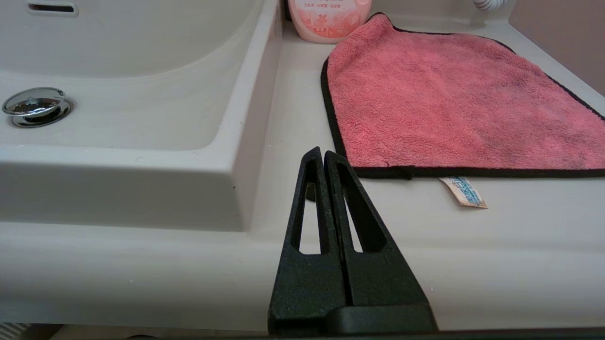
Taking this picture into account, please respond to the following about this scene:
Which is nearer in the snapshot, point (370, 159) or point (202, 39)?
point (370, 159)

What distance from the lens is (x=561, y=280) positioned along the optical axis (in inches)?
6.87

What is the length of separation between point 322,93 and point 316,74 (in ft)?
0.134

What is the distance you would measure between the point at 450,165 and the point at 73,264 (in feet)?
0.873

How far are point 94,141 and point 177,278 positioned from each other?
23.6cm

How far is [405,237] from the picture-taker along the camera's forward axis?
200 millimetres

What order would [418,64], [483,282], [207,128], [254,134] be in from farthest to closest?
[418,64], [207,128], [254,134], [483,282]

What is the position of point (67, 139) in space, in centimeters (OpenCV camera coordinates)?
(-26.6, -3.5, 33.7)

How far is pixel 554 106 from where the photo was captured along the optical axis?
0.313 m

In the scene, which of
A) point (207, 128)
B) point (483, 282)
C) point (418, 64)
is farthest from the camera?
point (418, 64)

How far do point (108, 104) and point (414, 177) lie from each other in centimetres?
38.6

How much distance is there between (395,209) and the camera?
0.709ft

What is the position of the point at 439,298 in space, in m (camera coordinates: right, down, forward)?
(0.076, 0.072, 0.170)

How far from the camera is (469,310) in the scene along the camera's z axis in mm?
172

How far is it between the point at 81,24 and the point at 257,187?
0.389 metres

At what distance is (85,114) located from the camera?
0.379 metres

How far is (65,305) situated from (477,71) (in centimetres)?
44.4

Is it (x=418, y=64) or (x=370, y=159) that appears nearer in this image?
(x=370, y=159)

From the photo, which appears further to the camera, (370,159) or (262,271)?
(370,159)

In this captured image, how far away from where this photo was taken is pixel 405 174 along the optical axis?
0.234 meters

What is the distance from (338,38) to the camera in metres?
0.392

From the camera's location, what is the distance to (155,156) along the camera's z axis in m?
0.166

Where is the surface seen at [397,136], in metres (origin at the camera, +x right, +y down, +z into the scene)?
(0.082, -0.030, 0.268)
